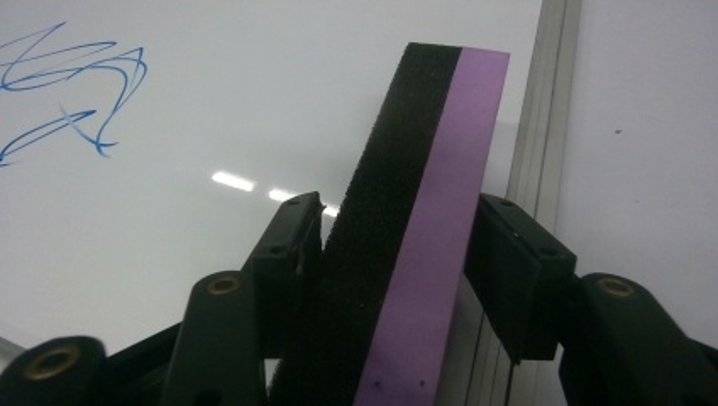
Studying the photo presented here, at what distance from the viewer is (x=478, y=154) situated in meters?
0.087

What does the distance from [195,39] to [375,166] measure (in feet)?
0.530

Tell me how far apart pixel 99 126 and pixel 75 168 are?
2.4cm

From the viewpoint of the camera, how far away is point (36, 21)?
21.4 cm

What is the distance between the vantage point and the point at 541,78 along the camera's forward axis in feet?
0.524

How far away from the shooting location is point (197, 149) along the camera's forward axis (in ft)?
0.524

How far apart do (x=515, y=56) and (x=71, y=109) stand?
21.3 centimetres

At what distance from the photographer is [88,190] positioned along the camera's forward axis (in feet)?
0.509

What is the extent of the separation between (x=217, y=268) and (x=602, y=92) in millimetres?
179

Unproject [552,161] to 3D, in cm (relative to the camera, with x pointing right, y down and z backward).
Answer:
(7.5, -1.6, -14.0)

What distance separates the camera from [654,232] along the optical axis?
133 mm

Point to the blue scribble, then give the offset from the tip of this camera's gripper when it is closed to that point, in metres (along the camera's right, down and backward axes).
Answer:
[71,93], offset (-0.152, -0.064, -0.071)

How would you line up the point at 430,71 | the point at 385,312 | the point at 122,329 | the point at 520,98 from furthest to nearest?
the point at 520,98 → the point at 122,329 → the point at 430,71 → the point at 385,312

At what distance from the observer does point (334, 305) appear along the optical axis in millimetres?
63

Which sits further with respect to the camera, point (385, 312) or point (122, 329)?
point (122, 329)

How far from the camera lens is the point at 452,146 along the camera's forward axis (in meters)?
0.089

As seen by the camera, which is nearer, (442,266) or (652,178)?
(442,266)

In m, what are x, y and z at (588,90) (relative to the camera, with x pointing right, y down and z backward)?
(0.104, -0.051, -0.164)
